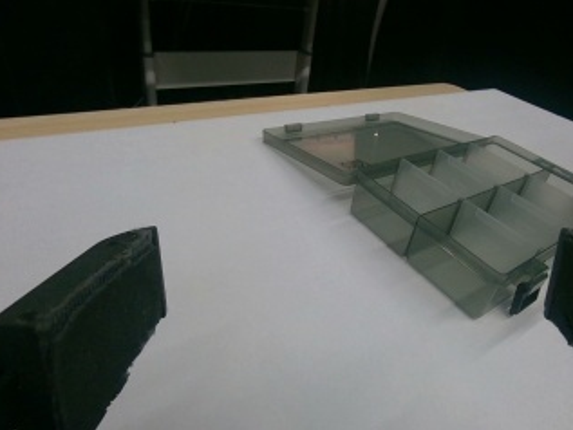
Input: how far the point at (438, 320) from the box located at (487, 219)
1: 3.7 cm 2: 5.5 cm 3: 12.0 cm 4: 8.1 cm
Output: 4
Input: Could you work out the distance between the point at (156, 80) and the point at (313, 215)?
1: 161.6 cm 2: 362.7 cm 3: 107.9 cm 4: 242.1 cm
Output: 1
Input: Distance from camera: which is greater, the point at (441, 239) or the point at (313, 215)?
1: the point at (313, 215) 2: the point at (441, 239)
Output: 1
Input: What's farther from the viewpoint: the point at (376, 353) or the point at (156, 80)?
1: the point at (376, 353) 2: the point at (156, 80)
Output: 2
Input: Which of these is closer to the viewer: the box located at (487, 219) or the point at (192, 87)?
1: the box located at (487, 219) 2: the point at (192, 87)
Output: 1
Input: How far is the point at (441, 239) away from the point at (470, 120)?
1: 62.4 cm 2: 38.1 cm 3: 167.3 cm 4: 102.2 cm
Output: 2
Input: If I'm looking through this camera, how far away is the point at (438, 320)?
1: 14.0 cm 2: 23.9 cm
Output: 2
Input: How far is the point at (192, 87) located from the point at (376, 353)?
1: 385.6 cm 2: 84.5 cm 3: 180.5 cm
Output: 3
